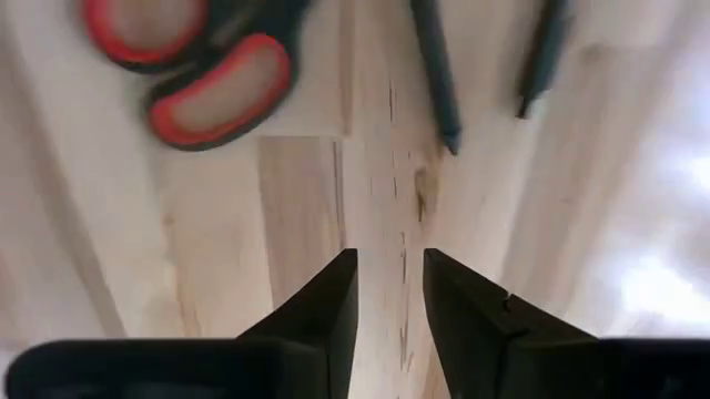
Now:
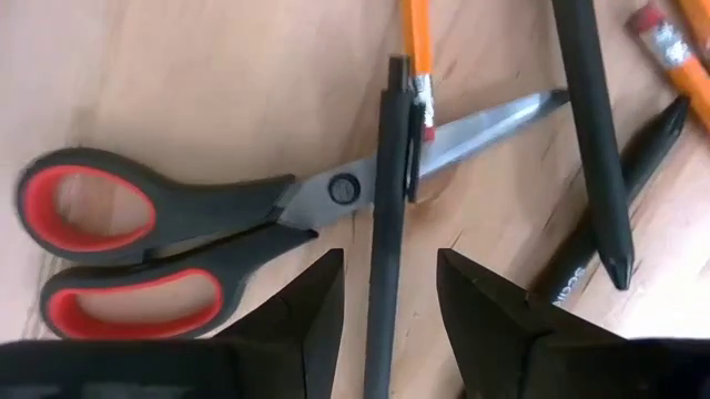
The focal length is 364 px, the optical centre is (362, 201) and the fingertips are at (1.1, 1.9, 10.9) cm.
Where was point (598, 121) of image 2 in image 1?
out of view
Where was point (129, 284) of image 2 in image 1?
[206, 76]
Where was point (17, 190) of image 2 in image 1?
[85, 9]
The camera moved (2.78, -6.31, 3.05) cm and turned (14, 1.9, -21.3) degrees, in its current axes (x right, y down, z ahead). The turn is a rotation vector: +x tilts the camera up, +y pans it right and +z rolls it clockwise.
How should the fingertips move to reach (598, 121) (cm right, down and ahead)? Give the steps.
Match in image 1: out of view, so can't triangulate
Depth ≈ 11.0 cm
Right of the camera = (x - centre x) × depth / focal length = (598 - 362) × 11.0 / 364 = 7.1 cm
Down from the camera = (y - centre y) × depth / focal length = (121 - 201) × 11.0 / 364 = -2.4 cm
Offset = (right, down, depth) - fingertips = (7.1, -2.4, 11.0) - (1.1, 1.9, 10.9) = (6.0, -4.3, 0.1) cm
Between the fingers? no
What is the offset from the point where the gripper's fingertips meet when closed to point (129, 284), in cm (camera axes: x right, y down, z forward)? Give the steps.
Match in image 1: (206, 76)
Lens distortion: small
Corrected for the turn = (206, 76) rotated by (-14, -1.9, 21.3) degrees = (240, 120)
Shift in y = 120 - 284 = -164 px
Pixels from centre = 120 - 201 = -81 px
Depth = (focal length × move down - pixels from centre × move ahead) / shift = (364 × (-6.31) - (-81) × 3.05) / (-164) = (-2296.84 - (-247.05)) / (-164) = -2049.79 / (-164) = 12.5 cm
Right of the camera = (x - centre x) × depth / focal length = (129 - 362) × 12.5 / 364 = -8.0 cm
Down from the camera = (y - centre y) × depth / focal length = (284 - 201) × 12.5 / 364 = 2.9 cm
Offset = (right, down, depth) - fingertips = (-8.0, 2.9, 12.5) - (1.1, 1.9, 10.9) = (-9.1, 1.0, 1.6) cm
Between the fingers? no
